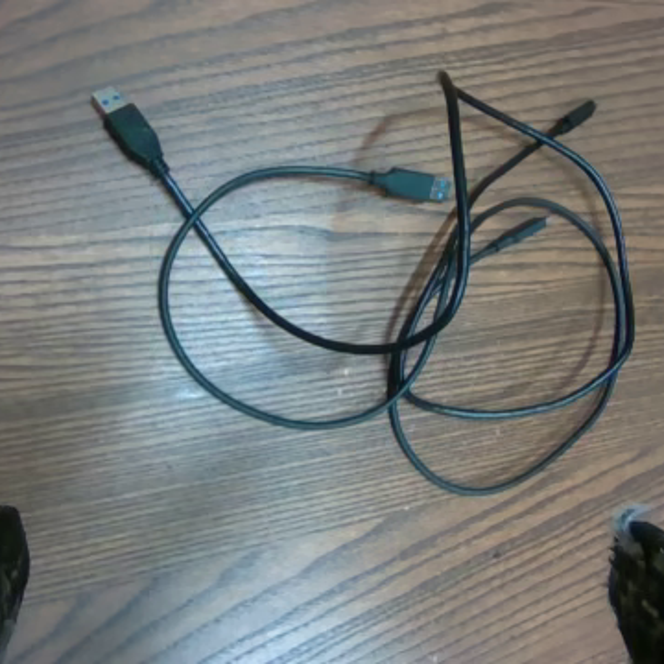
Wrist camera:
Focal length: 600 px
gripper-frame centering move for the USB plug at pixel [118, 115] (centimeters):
left 9.7; up 4.1
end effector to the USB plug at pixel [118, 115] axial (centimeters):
22.3
